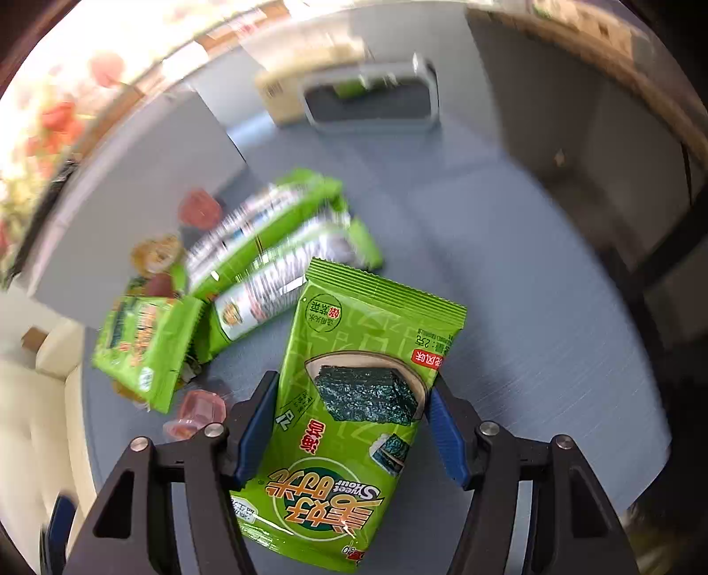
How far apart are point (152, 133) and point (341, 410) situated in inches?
11.34

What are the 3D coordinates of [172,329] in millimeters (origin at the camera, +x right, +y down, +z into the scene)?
(-110, 15, 144)

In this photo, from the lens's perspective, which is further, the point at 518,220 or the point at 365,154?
the point at 365,154

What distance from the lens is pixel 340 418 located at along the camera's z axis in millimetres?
90

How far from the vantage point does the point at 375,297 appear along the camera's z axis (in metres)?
0.10

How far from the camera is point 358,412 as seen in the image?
91 mm

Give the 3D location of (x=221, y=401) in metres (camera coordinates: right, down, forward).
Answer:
(-0.076, 0.057, 0.142)

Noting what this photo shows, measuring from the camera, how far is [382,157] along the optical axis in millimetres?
195

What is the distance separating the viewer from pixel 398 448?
8.7 cm

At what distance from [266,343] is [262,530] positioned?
0.352 feet

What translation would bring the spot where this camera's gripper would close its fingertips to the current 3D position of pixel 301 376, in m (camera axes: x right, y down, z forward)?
(-0.019, -0.011, -0.033)

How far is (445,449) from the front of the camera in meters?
0.08

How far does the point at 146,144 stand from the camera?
0.570ft

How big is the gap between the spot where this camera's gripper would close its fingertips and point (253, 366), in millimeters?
65

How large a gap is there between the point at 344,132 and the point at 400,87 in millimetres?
74

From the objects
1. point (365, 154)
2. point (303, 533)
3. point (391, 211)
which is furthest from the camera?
point (365, 154)

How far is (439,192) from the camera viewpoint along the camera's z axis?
167mm

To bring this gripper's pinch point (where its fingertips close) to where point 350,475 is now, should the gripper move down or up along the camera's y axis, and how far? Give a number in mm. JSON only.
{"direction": "down", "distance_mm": 25}

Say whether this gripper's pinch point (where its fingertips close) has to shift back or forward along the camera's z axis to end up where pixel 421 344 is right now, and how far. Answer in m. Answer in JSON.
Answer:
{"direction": "back", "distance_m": 0.030}

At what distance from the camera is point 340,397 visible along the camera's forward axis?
0.303ft

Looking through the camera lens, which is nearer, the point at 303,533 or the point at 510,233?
the point at 303,533

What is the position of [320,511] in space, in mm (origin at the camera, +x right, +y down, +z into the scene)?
(-11, 77, 80)

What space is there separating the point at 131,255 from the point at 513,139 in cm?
95.2

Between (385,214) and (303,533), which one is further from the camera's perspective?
(385,214)

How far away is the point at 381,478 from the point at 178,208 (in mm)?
312

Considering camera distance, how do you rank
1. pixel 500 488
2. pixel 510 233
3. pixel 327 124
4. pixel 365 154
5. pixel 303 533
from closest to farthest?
pixel 500 488, pixel 303 533, pixel 510 233, pixel 365 154, pixel 327 124

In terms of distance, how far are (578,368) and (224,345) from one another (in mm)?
212
